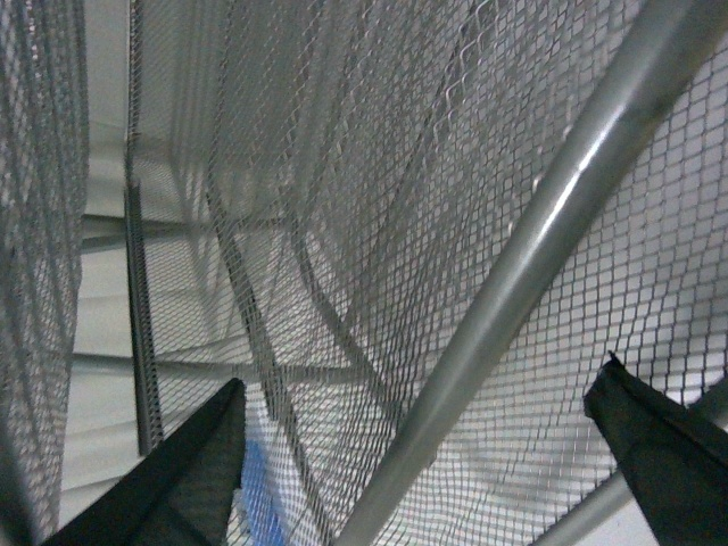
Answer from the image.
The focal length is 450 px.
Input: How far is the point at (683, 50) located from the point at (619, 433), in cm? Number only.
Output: 7.2
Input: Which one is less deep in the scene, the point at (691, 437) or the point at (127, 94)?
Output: point at (691, 437)
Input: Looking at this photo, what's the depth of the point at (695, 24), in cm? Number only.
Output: 7.6
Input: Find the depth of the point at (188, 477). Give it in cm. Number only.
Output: 7.2
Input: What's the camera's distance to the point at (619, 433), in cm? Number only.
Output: 9.1
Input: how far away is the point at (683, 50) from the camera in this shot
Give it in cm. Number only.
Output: 7.6
